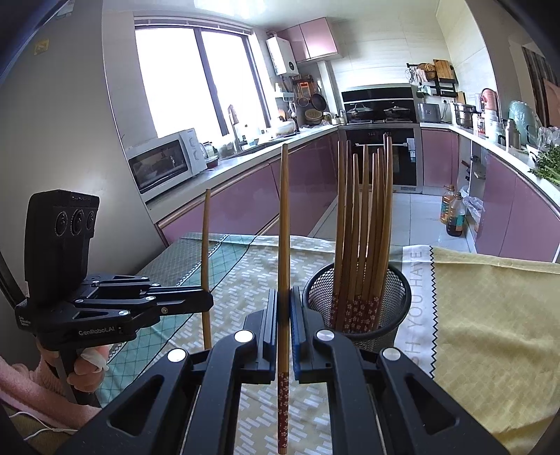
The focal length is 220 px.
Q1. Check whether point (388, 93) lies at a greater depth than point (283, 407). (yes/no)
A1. yes

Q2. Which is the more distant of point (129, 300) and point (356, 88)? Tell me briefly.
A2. Comparing how far point (129, 300) and point (356, 88) are from the camera, the farther is point (356, 88).

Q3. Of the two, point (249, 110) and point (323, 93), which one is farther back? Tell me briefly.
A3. Of point (249, 110) and point (323, 93), the more distant from the viewpoint is point (323, 93).

